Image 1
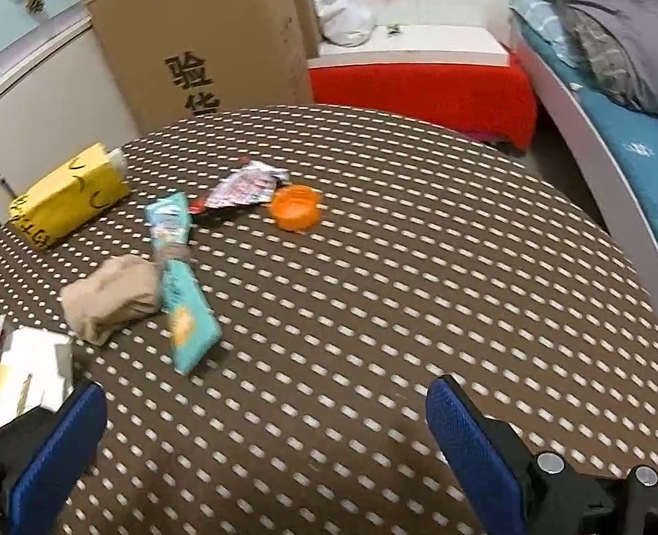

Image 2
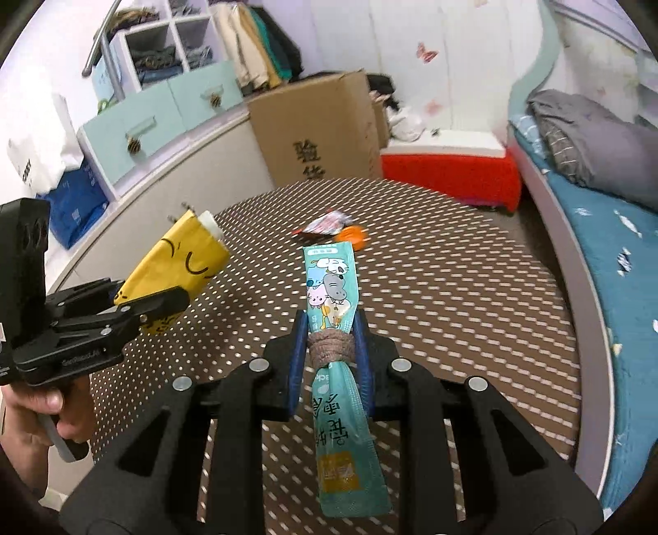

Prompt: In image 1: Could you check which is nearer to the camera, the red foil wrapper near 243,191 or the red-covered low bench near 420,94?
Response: the red foil wrapper

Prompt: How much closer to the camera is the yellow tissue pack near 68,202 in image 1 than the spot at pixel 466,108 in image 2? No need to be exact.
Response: 91cm

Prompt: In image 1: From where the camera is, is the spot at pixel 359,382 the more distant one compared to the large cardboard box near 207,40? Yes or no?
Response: no

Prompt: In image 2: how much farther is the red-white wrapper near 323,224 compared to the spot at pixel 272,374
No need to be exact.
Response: 22cm

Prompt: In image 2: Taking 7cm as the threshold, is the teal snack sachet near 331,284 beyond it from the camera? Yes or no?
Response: yes

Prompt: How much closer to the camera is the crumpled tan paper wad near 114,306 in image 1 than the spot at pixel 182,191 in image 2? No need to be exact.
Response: 53cm

